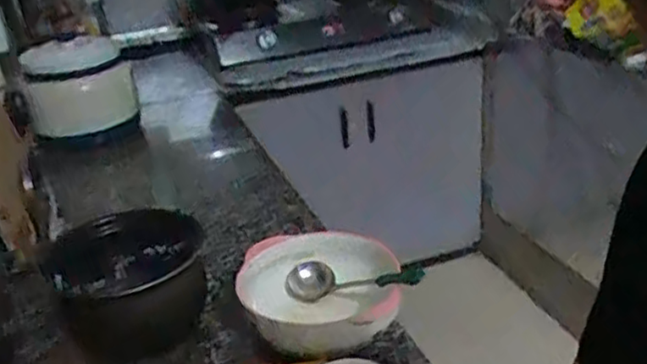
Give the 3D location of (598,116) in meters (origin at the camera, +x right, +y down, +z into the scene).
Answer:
(0.734, -0.175, 1.800)

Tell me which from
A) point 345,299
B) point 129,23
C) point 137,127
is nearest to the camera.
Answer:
point 345,299

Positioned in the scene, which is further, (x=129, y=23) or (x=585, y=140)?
(x=129, y=23)

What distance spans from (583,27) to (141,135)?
1.154 metres

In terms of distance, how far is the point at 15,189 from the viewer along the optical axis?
3.223 feet

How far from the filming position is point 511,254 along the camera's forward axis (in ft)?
6.206

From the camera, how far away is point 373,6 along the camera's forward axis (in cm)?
240.8

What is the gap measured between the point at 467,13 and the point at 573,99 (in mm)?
475

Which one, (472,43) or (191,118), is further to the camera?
(472,43)

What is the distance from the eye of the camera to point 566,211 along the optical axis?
1887 millimetres

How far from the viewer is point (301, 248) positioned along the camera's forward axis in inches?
35.99

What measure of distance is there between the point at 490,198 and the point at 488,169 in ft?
0.281

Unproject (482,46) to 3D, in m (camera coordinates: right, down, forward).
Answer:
(0.502, -0.429, 2.129)

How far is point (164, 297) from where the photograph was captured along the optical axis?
0.951m

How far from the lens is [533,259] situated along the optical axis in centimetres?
188.0

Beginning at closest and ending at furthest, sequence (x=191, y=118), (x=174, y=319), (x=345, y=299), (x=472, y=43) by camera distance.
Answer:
(x=345, y=299) → (x=174, y=319) → (x=191, y=118) → (x=472, y=43)

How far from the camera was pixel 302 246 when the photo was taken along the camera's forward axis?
36.10 inches

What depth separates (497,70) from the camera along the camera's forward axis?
1985 mm

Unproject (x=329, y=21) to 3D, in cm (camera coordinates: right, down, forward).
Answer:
(2.1, -53.4, 224.4)

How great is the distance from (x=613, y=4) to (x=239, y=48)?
1.003 m

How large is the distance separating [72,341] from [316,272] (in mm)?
333

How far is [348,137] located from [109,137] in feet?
2.566
